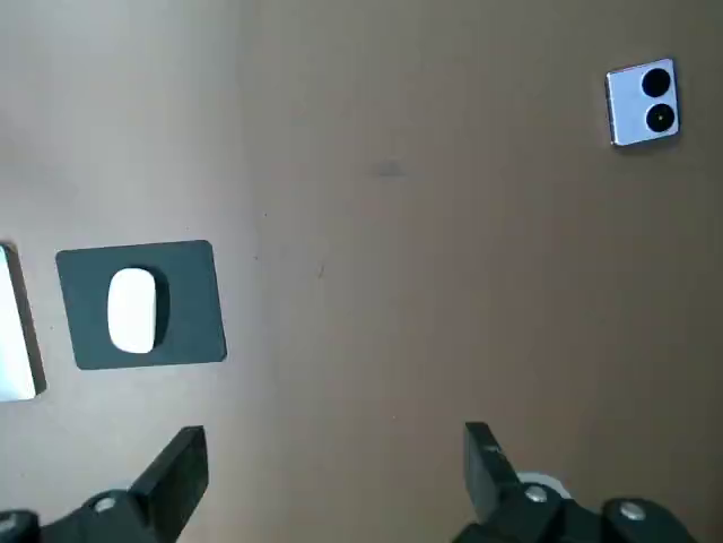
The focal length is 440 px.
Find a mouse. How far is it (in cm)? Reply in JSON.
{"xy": [131, 291], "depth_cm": 55.3}
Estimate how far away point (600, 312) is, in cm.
56.6
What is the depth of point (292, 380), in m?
0.590
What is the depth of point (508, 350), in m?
0.576
